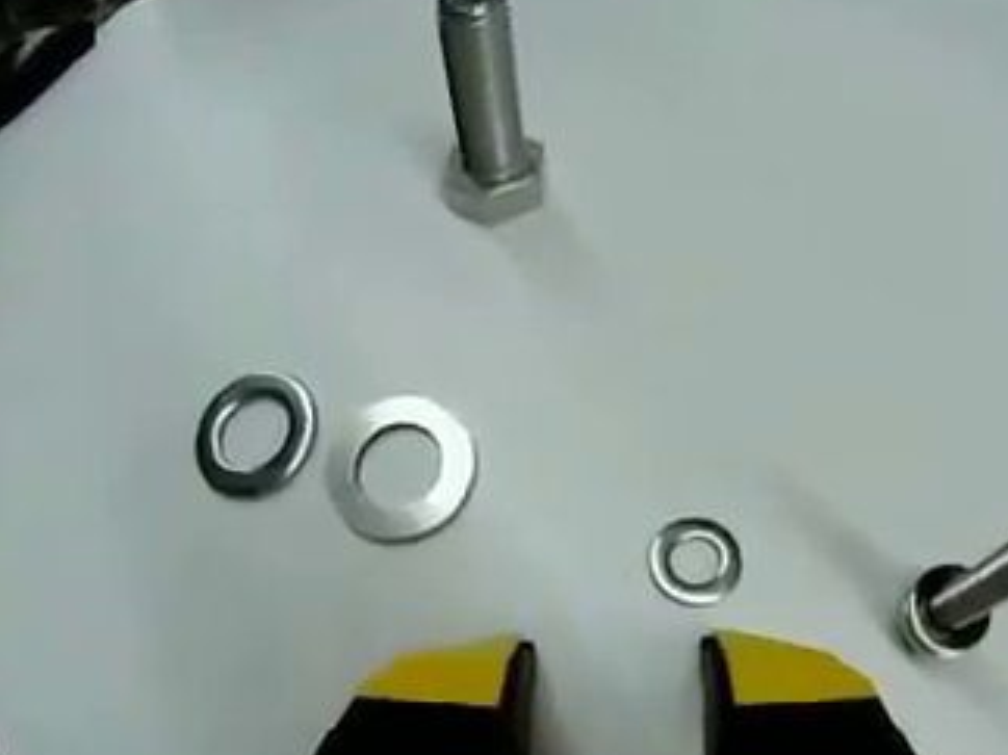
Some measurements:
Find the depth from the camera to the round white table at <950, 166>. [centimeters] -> around 20.9 cm
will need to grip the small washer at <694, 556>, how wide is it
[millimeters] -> around 20 mm
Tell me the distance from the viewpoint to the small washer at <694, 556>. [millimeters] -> around 135 mm
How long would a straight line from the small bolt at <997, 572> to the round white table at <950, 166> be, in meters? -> around 0.170 m
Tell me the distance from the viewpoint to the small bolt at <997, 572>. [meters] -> around 0.091 m
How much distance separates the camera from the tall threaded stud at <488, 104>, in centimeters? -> around 16.9 cm
